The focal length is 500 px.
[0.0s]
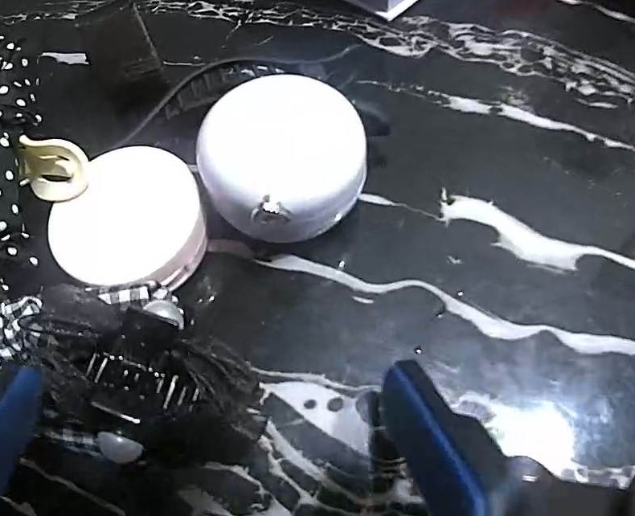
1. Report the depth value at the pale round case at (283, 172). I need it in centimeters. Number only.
13.0
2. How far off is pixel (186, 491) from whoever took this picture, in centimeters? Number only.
12.5
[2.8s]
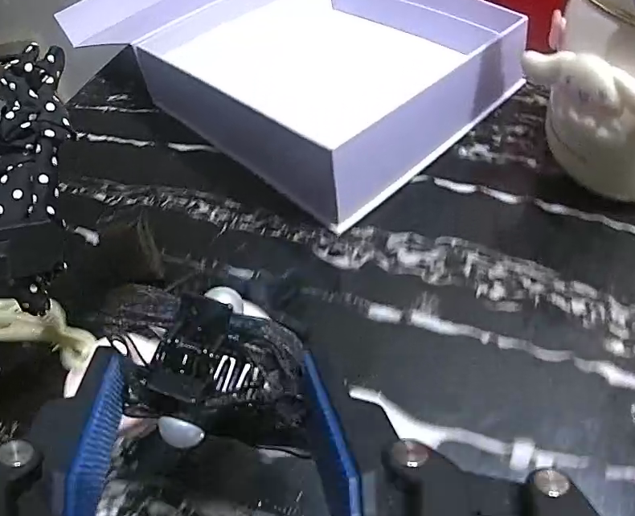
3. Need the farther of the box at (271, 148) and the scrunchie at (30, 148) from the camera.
box
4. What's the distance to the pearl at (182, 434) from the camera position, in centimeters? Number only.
12.9
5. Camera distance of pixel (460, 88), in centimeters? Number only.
29.9
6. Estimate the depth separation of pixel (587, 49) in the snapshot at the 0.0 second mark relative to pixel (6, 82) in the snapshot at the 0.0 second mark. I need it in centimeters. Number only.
6.1
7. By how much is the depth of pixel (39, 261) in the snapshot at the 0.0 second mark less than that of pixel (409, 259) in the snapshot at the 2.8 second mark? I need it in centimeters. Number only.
11.2
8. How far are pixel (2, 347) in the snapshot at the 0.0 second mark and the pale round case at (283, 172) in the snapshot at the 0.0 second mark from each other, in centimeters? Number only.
9.7
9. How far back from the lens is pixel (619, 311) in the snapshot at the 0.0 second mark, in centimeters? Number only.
14.4
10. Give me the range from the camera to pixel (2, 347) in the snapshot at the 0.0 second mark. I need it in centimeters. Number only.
12.2
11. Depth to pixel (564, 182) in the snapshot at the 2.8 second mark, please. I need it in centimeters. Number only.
29.5
